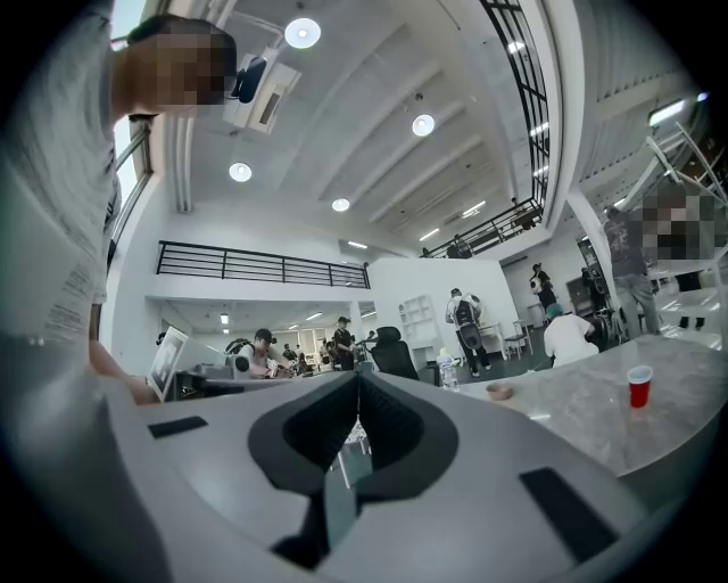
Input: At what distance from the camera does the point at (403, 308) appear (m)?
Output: ~5.07 metres.
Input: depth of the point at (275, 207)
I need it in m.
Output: ~5.12 metres.
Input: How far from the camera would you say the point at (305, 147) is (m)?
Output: ~3.91 metres.
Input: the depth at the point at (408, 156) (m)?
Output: ~4.87 metres.
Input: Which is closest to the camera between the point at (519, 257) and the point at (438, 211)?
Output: The point at (519, 257).
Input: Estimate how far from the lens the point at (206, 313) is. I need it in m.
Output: ~3.79 metres.
